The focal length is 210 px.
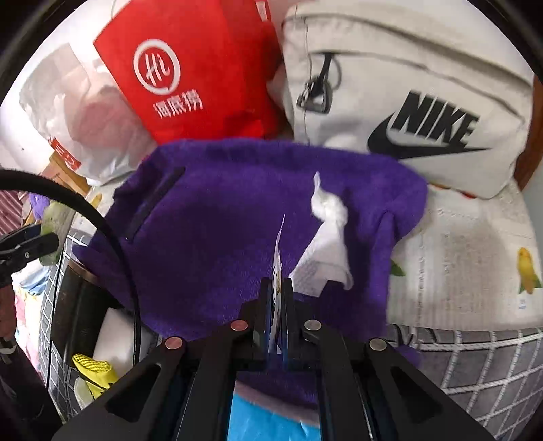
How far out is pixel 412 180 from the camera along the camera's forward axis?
148 mm

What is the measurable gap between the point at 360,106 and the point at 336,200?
9.0 centimetres

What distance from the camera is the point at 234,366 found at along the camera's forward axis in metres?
0.064

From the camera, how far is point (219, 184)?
9.47 inches

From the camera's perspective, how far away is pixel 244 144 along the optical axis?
224mm

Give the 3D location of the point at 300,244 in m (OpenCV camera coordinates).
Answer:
(0.021, 0.012, 0.178)

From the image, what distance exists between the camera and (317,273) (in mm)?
145

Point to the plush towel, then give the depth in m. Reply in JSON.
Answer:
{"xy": [217, 237], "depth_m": 0.200}

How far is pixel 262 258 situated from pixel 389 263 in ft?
0.342

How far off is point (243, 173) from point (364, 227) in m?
0.151

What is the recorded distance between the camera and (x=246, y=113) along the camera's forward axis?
0.214m

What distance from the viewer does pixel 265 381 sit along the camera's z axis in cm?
10.2

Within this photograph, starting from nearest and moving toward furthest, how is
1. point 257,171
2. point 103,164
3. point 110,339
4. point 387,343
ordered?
1. point 387,343
2. point 110,339
3. point 257,171
4. point 103,164

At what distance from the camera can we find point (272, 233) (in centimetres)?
19.0

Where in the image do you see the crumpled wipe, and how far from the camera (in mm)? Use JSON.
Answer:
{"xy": [326, 237], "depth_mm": 158}

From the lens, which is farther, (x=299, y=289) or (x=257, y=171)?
(x=257, y=171)

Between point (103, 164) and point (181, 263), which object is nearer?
point (181, 263)

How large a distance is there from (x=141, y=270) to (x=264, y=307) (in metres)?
0.183

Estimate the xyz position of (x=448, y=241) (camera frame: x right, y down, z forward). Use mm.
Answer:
(168, 10, 152)
